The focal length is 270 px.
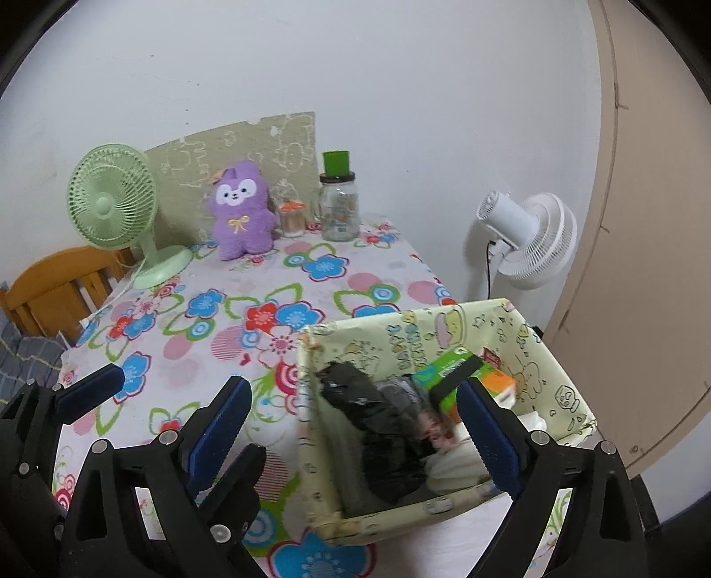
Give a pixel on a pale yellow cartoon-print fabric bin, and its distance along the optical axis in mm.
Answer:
[547, 356], 175 mm

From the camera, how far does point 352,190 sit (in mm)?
509

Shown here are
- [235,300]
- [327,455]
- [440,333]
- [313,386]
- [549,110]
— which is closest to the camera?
[327,455]

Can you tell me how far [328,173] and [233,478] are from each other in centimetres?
51.9

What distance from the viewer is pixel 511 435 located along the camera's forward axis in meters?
0.067

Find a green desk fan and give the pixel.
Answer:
[116, 200]

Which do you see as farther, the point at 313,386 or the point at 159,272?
the point at 159,272

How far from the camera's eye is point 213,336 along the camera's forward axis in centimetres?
35.0

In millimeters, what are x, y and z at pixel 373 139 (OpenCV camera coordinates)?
(48, -395, 569)

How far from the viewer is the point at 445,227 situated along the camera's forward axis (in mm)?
749

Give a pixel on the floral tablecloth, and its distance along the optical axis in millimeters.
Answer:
(213, 311), 393 millimeters

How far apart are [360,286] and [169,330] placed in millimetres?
316

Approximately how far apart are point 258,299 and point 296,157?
0.366m

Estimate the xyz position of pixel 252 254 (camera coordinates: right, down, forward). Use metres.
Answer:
(-0.212, -0.105, 0.541)

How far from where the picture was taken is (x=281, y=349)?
1.075 feet

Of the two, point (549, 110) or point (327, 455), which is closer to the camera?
point (327, 455)

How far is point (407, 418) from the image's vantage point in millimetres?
205

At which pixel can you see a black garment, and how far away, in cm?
[369,400], 16.6 cm

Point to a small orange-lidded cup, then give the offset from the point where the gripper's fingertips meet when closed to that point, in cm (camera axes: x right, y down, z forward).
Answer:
(292, 218), offset (-13.4, -22.5, 44.1)

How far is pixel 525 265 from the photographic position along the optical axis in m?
0.589

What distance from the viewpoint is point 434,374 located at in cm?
20.5

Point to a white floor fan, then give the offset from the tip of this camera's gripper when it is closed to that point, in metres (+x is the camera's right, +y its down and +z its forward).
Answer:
(529, 240), offset (0.452, -0.201, 0.457)

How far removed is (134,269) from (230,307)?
15.13 inches
